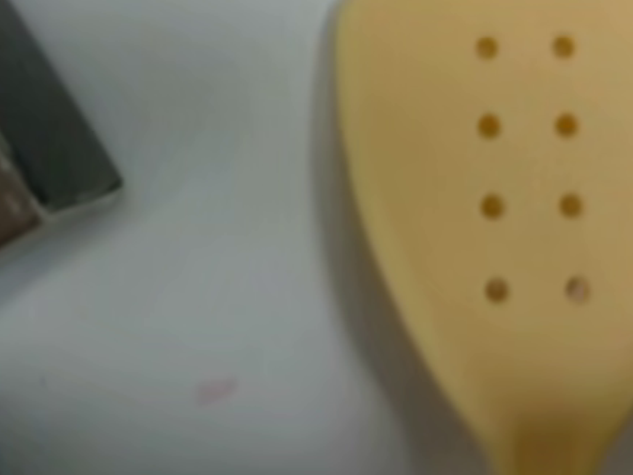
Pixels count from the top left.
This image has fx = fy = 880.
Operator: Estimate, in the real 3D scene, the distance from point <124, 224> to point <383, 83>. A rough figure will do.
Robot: Straight line: 0.04 m.
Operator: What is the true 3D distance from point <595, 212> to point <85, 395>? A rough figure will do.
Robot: Approximately 0.07 m.
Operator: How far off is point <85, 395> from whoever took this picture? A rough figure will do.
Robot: The camera is 0.12 m from point <85, 395>.
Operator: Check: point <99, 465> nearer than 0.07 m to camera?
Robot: nope
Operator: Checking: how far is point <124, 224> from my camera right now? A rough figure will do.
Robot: That's 0.12 m.
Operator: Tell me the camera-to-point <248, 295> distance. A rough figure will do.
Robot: Point <248, 295> sits about 0.12 m away.
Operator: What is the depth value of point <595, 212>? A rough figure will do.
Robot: I'd estimate 0.11 m.
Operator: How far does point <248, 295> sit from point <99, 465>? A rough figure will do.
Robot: It comes to 0.03 m.
